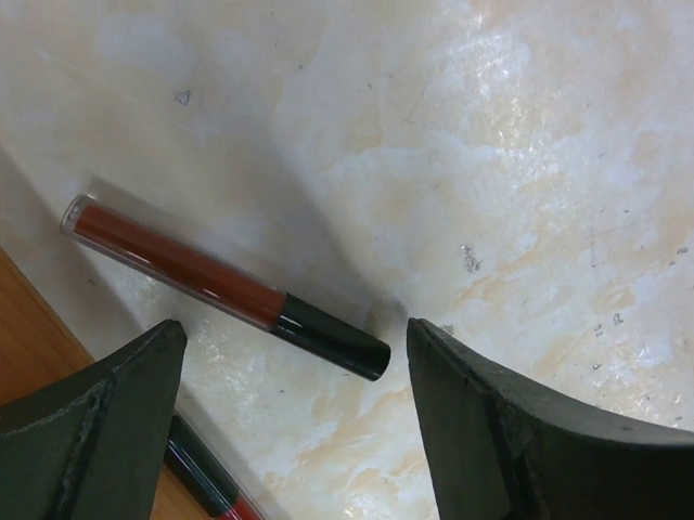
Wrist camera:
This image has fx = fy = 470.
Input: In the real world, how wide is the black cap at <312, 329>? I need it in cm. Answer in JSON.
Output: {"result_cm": 1.3}
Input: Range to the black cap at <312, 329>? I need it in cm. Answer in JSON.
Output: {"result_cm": 14.5}
